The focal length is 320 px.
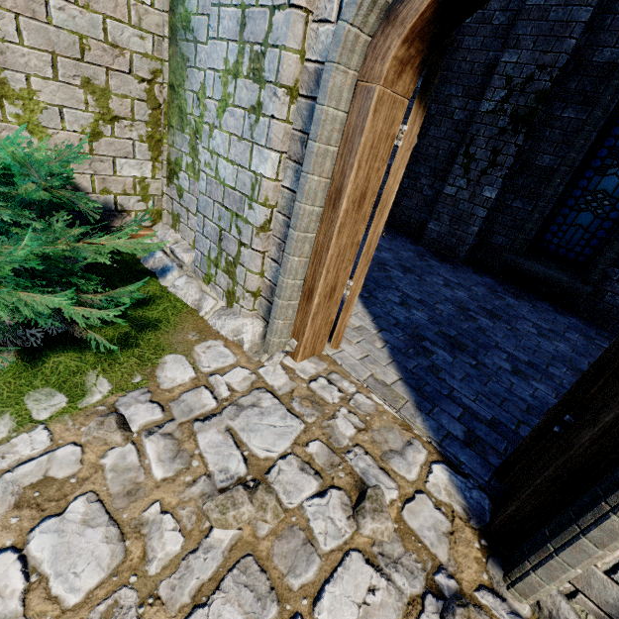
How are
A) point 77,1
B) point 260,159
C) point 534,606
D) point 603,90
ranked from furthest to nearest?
point 603,90 > point 77,1 > point 260,159 > point 534,606

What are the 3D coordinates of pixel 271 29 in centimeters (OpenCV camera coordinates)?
(-23, -171, 193)

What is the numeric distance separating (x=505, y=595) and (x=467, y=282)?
4.89 metres

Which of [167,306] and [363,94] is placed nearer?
[363,94]

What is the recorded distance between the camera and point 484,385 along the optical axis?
10.2 feet

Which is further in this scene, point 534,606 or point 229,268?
point 229,268

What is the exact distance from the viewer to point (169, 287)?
325cm

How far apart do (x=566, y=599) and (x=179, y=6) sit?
4988 mm

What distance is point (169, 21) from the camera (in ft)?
9.86

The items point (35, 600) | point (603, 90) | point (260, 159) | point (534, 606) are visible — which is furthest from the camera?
point (603, 90)

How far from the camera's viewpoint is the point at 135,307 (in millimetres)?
2896

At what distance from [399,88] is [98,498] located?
282 centimetres

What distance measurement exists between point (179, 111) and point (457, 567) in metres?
4.28

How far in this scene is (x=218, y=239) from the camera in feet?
9.39

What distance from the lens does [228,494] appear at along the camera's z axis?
170 centimetres

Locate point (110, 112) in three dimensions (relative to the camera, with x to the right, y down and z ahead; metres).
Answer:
(-1.94, -1.92, 3.10)

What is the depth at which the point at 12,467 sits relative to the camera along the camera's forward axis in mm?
1723

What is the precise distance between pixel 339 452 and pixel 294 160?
6.54 ft

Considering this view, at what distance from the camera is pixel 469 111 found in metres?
6.16

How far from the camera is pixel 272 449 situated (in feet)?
6.61

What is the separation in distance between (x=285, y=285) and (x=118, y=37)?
9.21 feet

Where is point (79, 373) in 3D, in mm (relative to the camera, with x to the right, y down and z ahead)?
(-1608, 450, 2232)

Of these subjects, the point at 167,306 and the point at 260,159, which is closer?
the point at 260,159
